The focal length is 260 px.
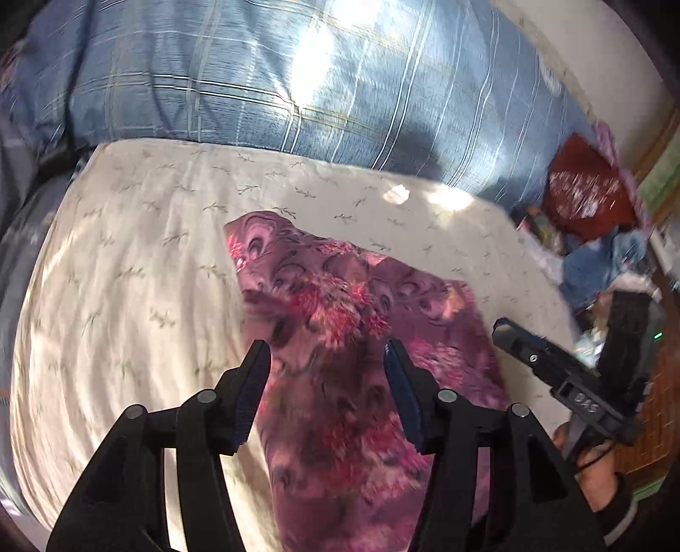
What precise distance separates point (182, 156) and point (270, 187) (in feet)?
0.391

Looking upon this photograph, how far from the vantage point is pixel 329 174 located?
32.5cm

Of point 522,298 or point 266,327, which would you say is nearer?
point 266,327

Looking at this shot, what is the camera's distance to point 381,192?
34.5 cm

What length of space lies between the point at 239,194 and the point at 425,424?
25.7 cm

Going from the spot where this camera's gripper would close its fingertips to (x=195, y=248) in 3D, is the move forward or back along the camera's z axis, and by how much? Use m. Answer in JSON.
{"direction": "forward", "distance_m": 0.060}

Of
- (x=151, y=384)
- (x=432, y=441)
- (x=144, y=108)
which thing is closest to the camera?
(x=432, y=441)

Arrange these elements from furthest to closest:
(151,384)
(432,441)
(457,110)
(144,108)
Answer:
(457,110) → (144,108) → (151,384) → (432,441)

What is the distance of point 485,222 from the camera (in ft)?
1.399

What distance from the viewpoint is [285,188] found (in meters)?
0.283

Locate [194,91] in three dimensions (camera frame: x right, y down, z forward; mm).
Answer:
(-152, -213, 212)

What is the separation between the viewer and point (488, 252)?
374mm

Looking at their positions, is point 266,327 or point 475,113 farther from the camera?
point 475,113

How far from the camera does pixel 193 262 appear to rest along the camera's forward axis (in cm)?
18.4

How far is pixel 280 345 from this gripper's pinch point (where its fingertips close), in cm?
2.7

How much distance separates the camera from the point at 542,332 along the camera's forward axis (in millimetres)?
326

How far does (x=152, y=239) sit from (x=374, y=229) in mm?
234

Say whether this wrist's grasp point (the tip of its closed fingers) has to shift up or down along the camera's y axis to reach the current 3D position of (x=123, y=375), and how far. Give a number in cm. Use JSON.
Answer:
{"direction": "down", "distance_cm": 2.8}

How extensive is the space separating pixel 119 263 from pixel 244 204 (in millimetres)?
134

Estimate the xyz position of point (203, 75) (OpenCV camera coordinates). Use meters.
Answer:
(-0.140, -0.229, 0.204)

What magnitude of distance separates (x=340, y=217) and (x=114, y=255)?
0.233m

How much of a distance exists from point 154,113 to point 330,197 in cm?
24.4

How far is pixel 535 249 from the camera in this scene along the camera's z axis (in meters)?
0.463

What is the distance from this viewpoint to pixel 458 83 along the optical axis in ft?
0.902

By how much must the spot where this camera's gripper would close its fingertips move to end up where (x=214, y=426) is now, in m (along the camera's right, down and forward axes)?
(-0.034, 0.010, -0.065)

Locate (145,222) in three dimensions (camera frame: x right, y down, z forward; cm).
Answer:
(-16.3, -5.1, 18.9)

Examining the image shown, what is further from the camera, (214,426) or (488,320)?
(488,320)
